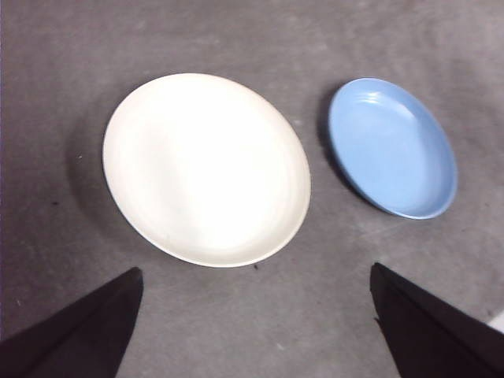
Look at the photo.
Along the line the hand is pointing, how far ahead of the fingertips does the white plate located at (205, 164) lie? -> About 24.3 centimetres.
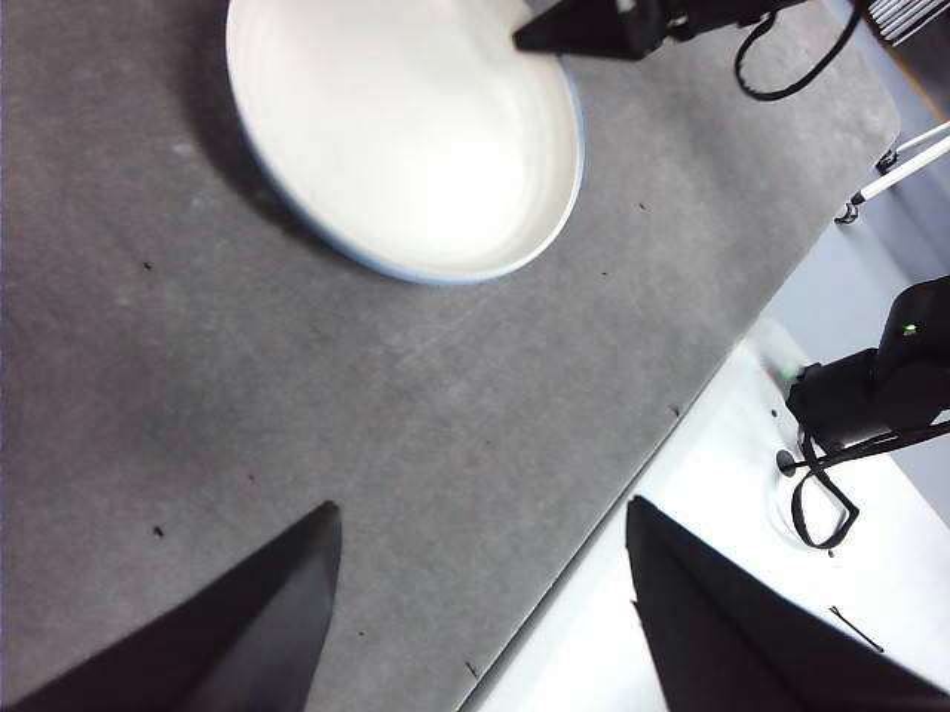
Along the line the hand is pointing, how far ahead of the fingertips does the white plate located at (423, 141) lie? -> About 31.4 centimetres.
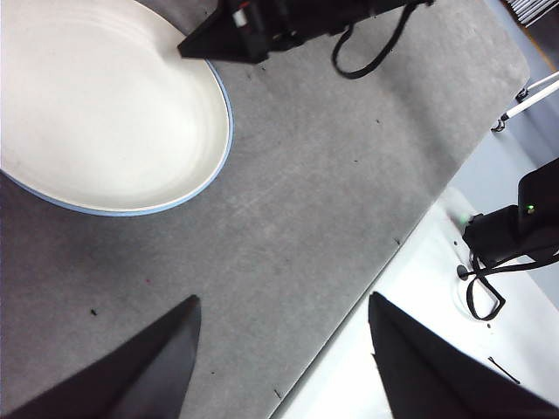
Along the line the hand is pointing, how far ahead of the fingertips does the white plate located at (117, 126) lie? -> About 21.8 centimetres.
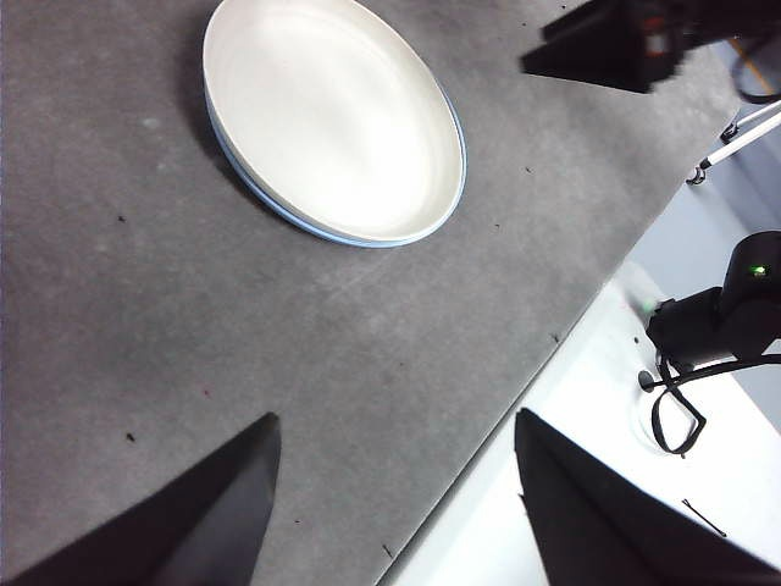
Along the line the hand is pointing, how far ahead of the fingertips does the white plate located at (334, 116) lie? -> About 33.1 centimetres.
